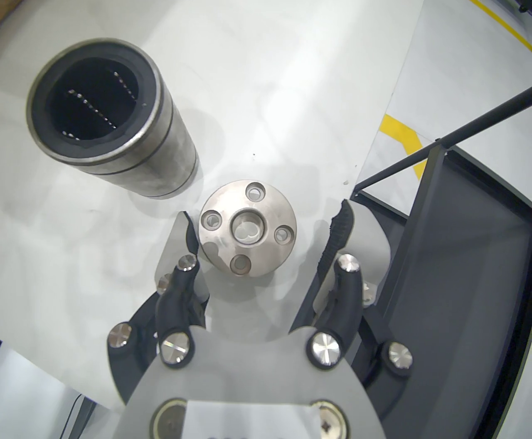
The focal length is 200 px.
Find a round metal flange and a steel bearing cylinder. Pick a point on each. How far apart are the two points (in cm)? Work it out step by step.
Round metal flange: pixel (247, 229), depth ≈ 11.3 cm
Steel bearing cylinder: pixel (112, 121), depth ≈ 10.1 cm
Offset across the image ≈ 9.1 cm
Depth offset = 11.3 - 10.1 = 1.2 cm
Distance = √(offset across the image² + depth offset²) = √(9.1² + 1.2²) = 9.2 cm
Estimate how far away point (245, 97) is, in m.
0.146
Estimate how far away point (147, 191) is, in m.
0.112
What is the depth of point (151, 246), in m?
0.132
